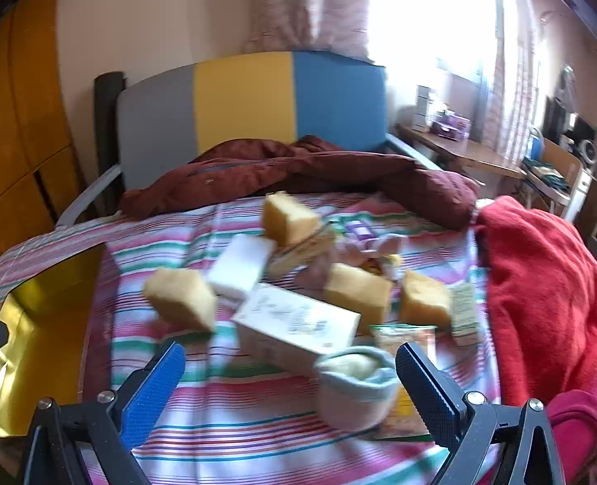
From the viewpoint of this photo, the surface at (501, 236) is 29.6 centimetres away.
Between the rolled grey sock near (357, 387) and the white block near (242, 266), the one more in the foreground is the rolled grey sock.
Checking the dark red jacket near (299, 169) against the pale carton near (295, 326), the one with less depth is the pale carton.
Seen from the camera, the striped cloth near (250, 453) lies at a depth of 14.5 centimetres.
